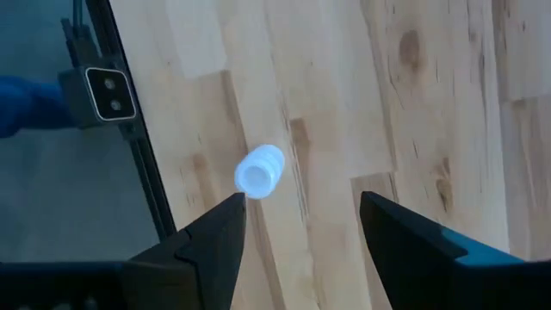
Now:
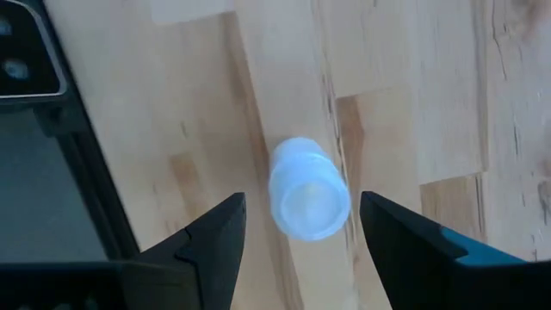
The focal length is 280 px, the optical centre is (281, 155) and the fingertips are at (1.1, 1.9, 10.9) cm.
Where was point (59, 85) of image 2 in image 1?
[134, 112]
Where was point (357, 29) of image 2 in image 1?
[302, 79]
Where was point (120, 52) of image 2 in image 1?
[165, 93]
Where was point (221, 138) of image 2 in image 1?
[221, 143]
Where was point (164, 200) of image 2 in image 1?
[186, 180]
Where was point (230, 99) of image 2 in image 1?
[226, 120]
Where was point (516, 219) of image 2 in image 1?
[423, 206]
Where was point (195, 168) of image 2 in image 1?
[206, 161]
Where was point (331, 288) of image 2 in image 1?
[293, 249]
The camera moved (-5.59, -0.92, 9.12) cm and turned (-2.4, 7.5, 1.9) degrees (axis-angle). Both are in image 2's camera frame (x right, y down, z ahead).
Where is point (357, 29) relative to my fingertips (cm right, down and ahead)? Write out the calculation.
Match in image 1: (302, 79)
Lens distortion: small
Without the rotation = (302, 79) rotated by (2.4, -7.5, -1.9) degrees = (263, 66)
Shift in x = 263 - 357 = -94 px
Pixels from centre = 263 - 281 = -18 px
Depth = (focal length · move right - pixels from centre · move ahead) / shift = (280 · (-5.59) - (-18) · 9.12) / (-94) = (-1565.2 - (-164.16)) / (-94) = -1401.04 / (-94) = 14.9 cm
Right of the camera = (x - centre x) · depth / focal length = (357 - 281) · 14.9 / 280 = 4.0 cm
Down from the camera = (y - centre y) · depth / focal length = (29 - 155) · 14.9 / 280 = -6.7 cm
Offset = (right, down, depth) - fingertips = (4.0, -6.7, 14.9) - (1.1, 1.9, 10.9) = (2.9, -8.6, 4.0) cm
Is that point where the fingertips would close? no
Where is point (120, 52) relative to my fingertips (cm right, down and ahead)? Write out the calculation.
Match in image 1: (165, 93)
Lens distortion: small
Without the rotation = (165, 93) rotated by (2.4, -7.5, -1.9) degrees = (115, 81)
Shift in y = 81 - 52 = 29 px
Pixels from centre = 81 - 155 = -74 px
Depth = (focal length · move down - pixels from centre · move ahead) / shift = (280 · (-0.92) - (-74) · 9.12) / 29 = (-257.6 - (-674.88)) / 29 = 417.28 / 29 = 14.4 cm
Right of the camera ≈ -8.4 cm
Down from the camera ≈ -5.4 cm
Offset = (right, down, depth) - fingertips = (-8.4, -5.4, 14.4) - (1.1, 1.9, 10.9) = (-9.5, -7.3, 3.5) cm
Is that point where the fingertips would close? no
